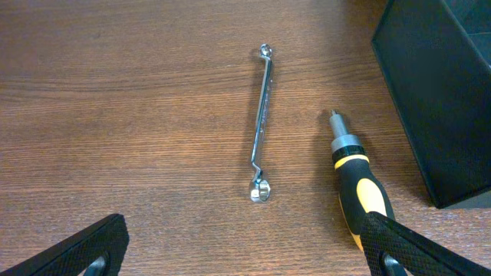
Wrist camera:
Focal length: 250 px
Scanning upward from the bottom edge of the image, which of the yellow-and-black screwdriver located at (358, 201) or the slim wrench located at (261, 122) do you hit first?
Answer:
The yellow-and-black screwdriver.
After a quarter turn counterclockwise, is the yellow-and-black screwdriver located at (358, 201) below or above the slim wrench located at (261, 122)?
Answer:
Above.
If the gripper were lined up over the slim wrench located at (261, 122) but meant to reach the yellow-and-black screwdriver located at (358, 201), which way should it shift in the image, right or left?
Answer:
Right.
